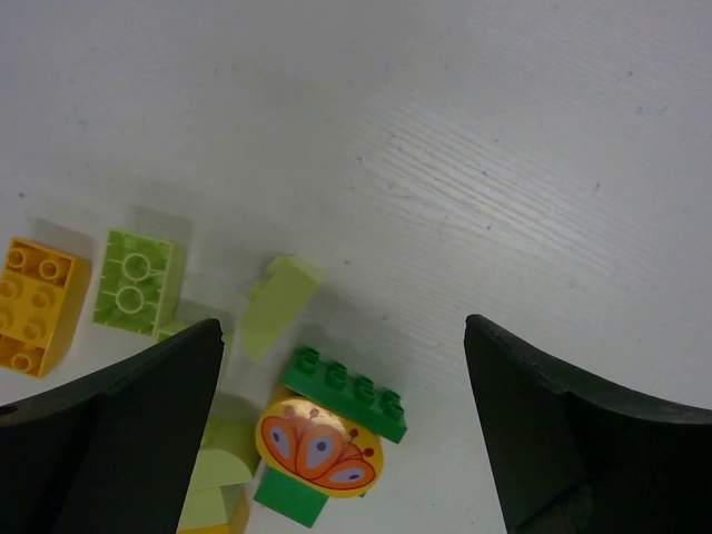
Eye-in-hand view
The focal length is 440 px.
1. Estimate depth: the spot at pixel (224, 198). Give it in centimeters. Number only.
22.4
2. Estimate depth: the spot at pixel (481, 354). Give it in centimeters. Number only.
12.7
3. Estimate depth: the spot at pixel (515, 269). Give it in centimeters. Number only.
23.0
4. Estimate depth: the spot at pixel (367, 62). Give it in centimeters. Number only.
21.9
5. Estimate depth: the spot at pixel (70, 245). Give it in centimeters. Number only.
22.4
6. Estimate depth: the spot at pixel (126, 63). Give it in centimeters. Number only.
21.6
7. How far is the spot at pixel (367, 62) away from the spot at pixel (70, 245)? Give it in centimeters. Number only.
17.8
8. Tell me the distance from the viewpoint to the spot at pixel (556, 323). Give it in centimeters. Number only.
23.3
